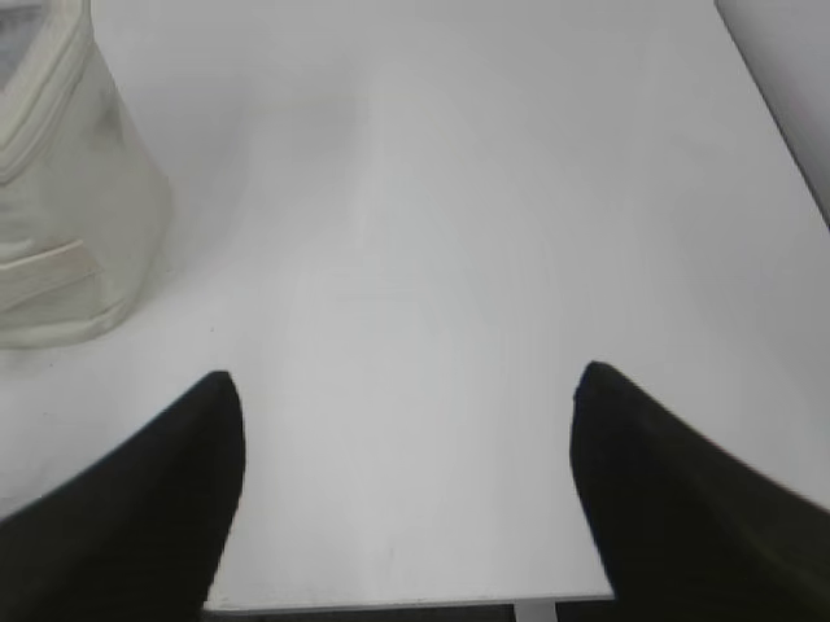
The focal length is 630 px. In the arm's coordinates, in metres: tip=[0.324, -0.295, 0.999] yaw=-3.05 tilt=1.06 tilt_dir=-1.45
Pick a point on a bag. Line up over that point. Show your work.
Bag: at (64, 220)
Spot straight below the gripper: (433, 616)
Offset right in the image ≈ -0.168 m
Offset up in the image ≈ 0.159 m
Image right, in the arm's axes = (cos(yaw), sin(yaw)) = (cos(-3.05), sin(-3.05)) = (-0.996, -0.091)
Image up, in the arm's axes = (-sin(yaw), cos(yaw)) = (0.091, -0.996)
Move = offset right × image right + offset up × image up = -0.168 × (-0.996, -0.091) + 0.159 × (0.091, -0.996) = (0.182, -0.143) m
New position = tip + move = (0.324, -0.295) + (0.182, -0.143) = (0.506, -0.438) m
Length of the move = √(0.182² + (-0.143)²) = 0.231 m
Lined up to begin with (within 0.02 m)? 0.231 ≥ 0.02, so no
